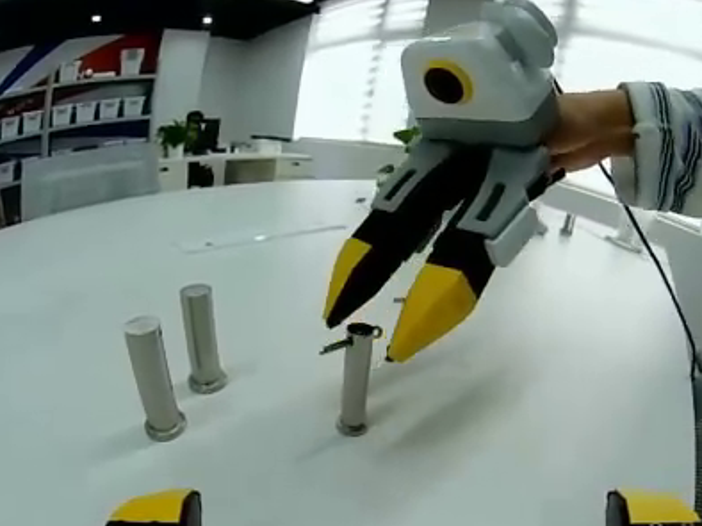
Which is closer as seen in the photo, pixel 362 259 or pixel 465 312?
pixel 465 312

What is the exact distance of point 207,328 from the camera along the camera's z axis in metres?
0.211

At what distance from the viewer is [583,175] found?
2093 millimetres

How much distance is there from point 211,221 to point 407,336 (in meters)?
0.567

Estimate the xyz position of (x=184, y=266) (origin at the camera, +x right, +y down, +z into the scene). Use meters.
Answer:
(-0.201, -0.003, 0.426)

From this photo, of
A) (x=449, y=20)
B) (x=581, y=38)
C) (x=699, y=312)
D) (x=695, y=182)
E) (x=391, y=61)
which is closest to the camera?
(x=695, y=182)

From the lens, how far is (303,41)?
4.126m

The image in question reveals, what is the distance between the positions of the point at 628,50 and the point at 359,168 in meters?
2.578

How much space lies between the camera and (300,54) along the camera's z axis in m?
4.189

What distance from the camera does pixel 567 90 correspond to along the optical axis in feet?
6.820

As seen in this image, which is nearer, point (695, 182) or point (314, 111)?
point (695, 182)

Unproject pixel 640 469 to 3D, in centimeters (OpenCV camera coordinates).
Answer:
(18.4, 12.5, 16.0)

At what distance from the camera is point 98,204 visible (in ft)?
2.828

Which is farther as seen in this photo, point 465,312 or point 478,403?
point 478,403

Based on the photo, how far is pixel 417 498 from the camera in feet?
0.501

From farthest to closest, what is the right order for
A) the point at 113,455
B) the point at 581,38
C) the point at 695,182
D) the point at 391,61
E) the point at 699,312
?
the point at 391,61 > the point at 581,38 > the point at 699,312 > the point at 695,182 > the point at 113,455

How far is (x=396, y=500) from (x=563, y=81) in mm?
2765

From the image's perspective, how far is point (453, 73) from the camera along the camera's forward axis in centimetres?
16.9

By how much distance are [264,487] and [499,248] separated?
0.524ft

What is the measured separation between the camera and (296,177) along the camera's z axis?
11.334 feet

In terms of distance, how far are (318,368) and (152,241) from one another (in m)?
0.405

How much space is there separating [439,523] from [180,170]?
9.936 feet

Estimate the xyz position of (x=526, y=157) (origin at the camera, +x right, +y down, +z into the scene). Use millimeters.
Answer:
(91, -60, 181)
